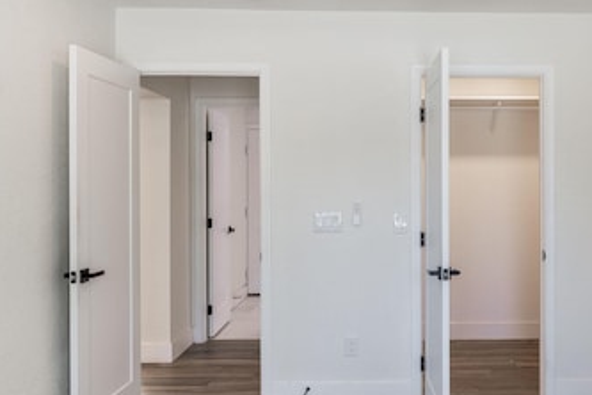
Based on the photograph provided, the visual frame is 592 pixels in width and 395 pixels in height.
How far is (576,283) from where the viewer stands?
3.08m

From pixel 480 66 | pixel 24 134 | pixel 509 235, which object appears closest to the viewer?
pixel 24 134

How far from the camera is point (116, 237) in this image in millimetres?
3118

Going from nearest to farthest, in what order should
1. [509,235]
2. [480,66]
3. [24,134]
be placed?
1. [24,134]
2. [480,66]
3. [509,235]

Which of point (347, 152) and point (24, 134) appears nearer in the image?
point (24, 134)

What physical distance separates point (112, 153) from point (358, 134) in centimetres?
134

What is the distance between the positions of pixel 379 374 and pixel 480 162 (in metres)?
2.02

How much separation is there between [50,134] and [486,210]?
3182 mm

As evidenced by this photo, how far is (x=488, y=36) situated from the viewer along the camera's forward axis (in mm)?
3128

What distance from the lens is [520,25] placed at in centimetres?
309

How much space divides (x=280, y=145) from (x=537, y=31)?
67.5 inches

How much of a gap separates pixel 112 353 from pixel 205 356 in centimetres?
135

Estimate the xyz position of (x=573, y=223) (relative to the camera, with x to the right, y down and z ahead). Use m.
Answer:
(1.69, 0.16, 3.07)

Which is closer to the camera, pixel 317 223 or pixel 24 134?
pixel 24 134

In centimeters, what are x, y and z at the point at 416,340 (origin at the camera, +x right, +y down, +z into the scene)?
(74, 86, 322)

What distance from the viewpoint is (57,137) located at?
2843mm

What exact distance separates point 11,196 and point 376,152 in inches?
71.3

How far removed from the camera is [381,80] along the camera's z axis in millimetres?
3205

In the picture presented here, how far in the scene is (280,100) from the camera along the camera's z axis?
3295mm

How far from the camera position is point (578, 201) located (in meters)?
3.07

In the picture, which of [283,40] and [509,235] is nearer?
[283,40]

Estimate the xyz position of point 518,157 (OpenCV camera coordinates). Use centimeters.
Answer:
(187, -34, 430)

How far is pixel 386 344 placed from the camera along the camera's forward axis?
128 inches
